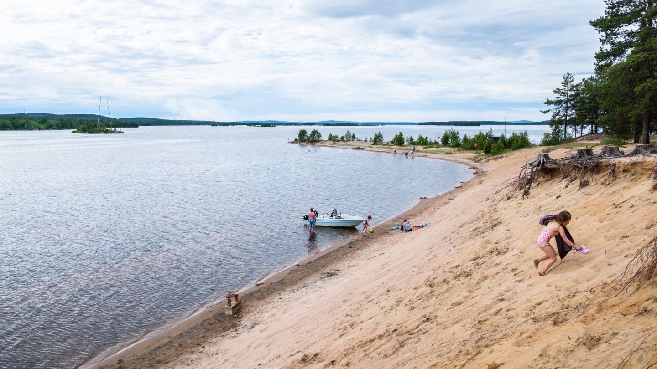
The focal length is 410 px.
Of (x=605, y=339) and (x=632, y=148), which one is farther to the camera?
(x=632, y=148)

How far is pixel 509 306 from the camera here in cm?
767

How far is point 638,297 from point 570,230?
16.6 feet

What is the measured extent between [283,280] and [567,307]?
13818 millimetres

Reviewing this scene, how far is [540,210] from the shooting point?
14273mm

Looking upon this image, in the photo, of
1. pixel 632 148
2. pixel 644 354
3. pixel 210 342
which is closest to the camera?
pixel 644 354

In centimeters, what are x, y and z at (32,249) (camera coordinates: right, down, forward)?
(-1757, 386, 2438)

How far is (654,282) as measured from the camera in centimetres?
608

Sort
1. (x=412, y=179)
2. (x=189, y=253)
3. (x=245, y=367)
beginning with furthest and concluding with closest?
(x=412, y=179)
(x=189, y=253)
(x=245, y=367)

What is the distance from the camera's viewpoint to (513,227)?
13.8 m

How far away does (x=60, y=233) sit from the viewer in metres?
28.0

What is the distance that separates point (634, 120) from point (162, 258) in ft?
123

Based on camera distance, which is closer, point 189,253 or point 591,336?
point 591,336

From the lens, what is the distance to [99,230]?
1145 inches

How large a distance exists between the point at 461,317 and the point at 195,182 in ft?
158

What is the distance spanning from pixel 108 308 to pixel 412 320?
1348 cm

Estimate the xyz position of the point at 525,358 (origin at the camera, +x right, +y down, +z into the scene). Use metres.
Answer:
(2.73, 2.42, 5.69)

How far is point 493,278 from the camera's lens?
31.8ft

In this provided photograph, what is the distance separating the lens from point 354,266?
19.6 meters

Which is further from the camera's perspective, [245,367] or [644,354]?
[245,367]

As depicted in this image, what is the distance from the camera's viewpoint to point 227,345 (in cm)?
1277

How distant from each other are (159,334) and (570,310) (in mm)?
13402

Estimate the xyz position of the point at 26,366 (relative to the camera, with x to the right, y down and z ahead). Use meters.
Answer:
(-9.58, 5.80, 13.05)
